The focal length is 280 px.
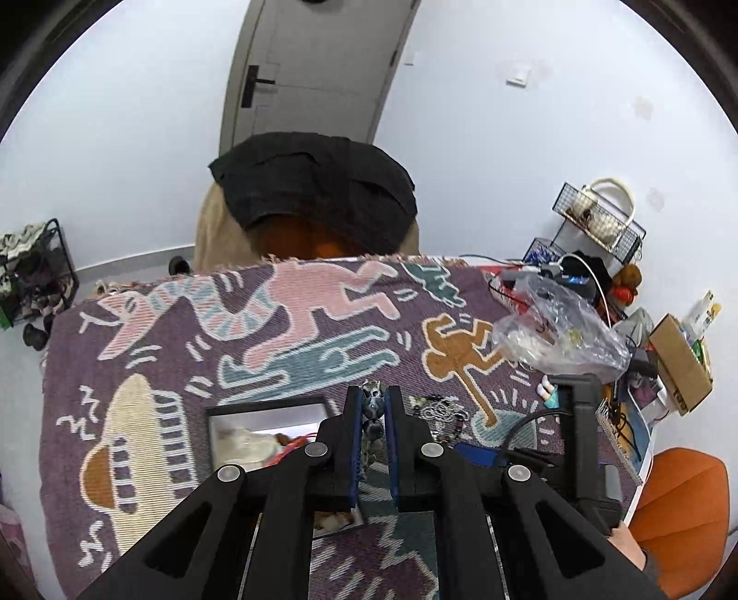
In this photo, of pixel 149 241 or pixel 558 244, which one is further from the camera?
pixel 149 241

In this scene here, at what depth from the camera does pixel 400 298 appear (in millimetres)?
454

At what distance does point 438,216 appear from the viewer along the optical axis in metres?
1.207

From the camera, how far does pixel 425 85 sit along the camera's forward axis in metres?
1.035

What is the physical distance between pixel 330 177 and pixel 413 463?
23.91 inches

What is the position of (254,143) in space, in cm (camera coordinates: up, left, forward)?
(37.6, 24.7, 47.9)

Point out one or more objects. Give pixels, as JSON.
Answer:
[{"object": "dark beaded bracelet", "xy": [371, 406]}]

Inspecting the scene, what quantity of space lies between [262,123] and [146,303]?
1.321 metres

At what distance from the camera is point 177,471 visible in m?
0.189

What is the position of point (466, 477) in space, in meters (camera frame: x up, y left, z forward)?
(-0.041, -0.025, 0.064)

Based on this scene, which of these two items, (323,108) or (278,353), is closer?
(278,353)

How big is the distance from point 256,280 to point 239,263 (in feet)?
0.591

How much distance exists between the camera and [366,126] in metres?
1.411

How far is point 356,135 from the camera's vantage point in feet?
4.697

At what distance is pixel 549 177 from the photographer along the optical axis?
28.40 inches

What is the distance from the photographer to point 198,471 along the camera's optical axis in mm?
198

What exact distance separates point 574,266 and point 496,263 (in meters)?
0.218

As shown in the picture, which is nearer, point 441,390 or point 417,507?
point 417,507
